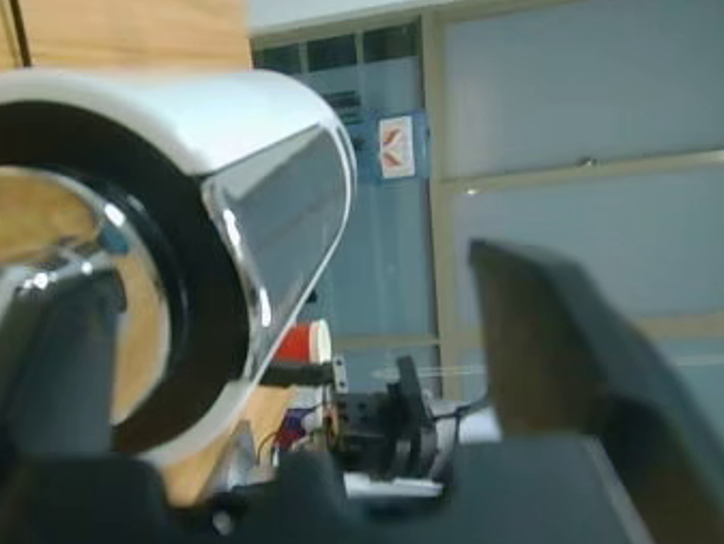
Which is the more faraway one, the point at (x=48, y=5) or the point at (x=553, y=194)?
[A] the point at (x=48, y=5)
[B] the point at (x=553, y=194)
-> B
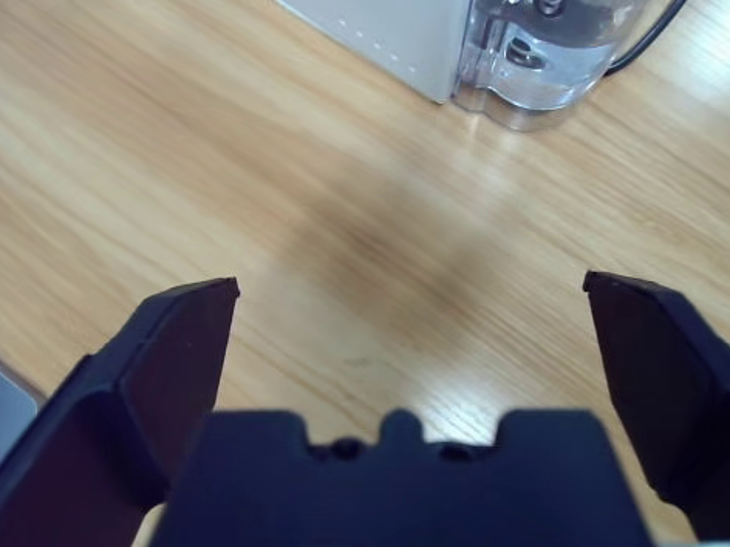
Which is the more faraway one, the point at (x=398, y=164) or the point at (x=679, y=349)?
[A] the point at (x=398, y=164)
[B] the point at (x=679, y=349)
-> A
